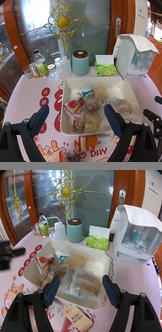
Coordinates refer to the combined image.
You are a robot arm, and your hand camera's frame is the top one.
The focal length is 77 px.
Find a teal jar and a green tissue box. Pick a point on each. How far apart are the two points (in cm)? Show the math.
Teal jar: at (80, 63), depth ≈ 42.4 cm
Green tissue box: at (105, 68), depth ≈ 43.2 cm
Gap in the image plane ≈ 15.0 cm
Depth gap = 43.2 - 42.4 = 0.8 cm
Distance = √(gap in the image plane² + depth gap²) = √(15.0² + 0.8²) = 15.0 cm
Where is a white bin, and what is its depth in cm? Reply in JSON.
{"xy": [132, 94], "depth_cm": 27.8}
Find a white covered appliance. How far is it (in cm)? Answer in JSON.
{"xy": [134, 62], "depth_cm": 34.7}
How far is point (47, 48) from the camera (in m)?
0.446
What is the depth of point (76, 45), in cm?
45.7
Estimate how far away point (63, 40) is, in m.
0.420
